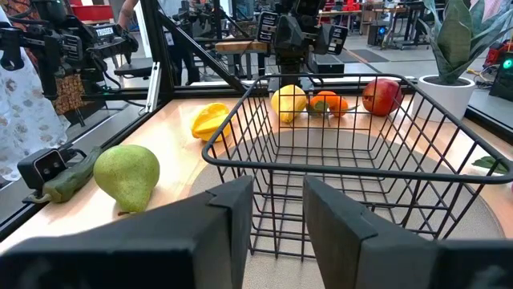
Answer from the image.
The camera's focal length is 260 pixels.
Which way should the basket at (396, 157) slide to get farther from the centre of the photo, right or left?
Right

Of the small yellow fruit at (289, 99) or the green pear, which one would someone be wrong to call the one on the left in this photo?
The small yellow fruit

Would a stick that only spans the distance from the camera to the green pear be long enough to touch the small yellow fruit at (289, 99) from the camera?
No

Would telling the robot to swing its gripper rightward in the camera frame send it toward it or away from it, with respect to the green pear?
Away from it

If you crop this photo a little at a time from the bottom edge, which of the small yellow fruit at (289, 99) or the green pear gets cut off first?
The green pear

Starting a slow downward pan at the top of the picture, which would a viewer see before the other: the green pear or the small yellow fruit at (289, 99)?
The small yellow fruit

